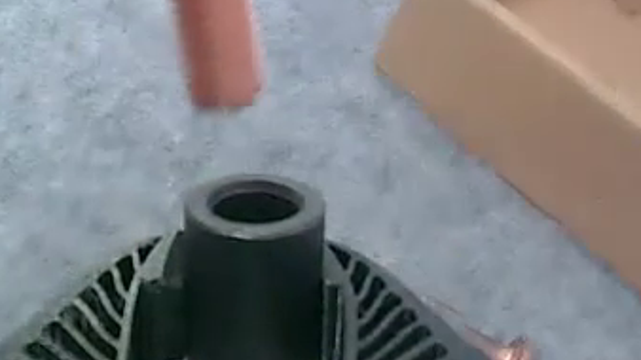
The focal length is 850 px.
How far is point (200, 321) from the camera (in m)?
0.118
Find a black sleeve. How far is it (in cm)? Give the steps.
Pixel: (249, 306)
Edges: (181, 314), (321, 321)
Apparent span = √((321 - 181)² + (321 - 314)²) = 140 px
Actual span ≈ 2.0 cm
Depth = focal length × actual span / apparent span = 850 × 2.0 / 140 = 12.1 cm
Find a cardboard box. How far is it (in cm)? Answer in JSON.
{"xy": [567, 144], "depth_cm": 34.8}
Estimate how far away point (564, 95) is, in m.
0.339
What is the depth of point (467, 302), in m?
0.333
